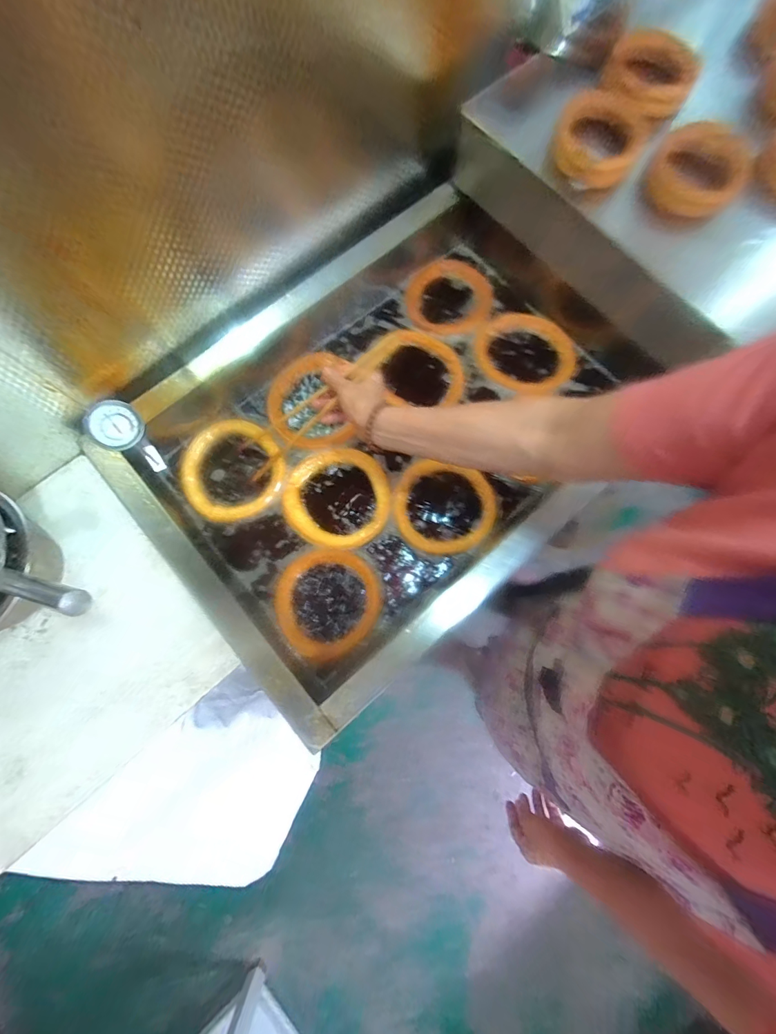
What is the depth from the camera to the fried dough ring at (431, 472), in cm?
66.1
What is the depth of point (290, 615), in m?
0.609
